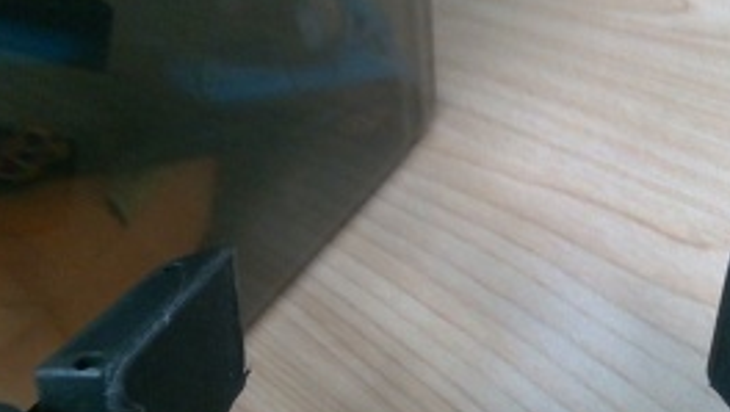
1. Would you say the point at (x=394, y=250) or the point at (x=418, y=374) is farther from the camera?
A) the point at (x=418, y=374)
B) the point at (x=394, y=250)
B) the point at (x=394, y=250)
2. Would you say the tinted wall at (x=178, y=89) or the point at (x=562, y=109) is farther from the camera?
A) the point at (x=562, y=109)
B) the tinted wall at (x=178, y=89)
A) the point at (x=562, y=109)
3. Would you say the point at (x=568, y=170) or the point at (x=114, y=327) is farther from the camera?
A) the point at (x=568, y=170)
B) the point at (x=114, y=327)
A) the point at (x=568, y=170)
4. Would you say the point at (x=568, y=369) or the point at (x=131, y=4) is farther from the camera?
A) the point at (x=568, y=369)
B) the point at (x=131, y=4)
A) the point at (x=568, y=369)
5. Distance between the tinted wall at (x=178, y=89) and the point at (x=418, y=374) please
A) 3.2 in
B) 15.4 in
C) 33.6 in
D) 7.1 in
A) 3.2 in
